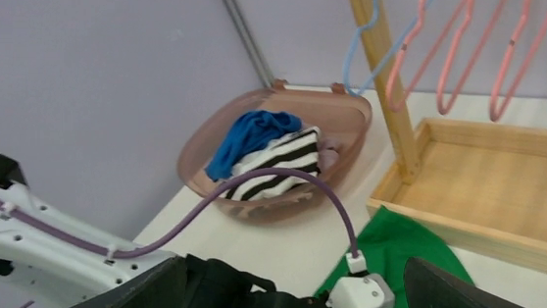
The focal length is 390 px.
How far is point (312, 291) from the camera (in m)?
0.641
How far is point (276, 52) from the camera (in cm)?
106.3
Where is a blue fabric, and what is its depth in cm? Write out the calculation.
Location: (254, 129)
Endpoints: (208, 165), (285, 112)
Span in pixels = sqrt((285 - 208)^2 + (165 - 112)^2) = 93 px
Actual span: about 19.9 cm
Depth = focal length * actual span / span in pixels = 390 * 19.9 / 93 = 83.5 cm
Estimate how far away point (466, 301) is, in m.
0.095
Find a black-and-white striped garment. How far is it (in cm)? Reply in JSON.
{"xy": [293, 150], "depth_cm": 74.2}
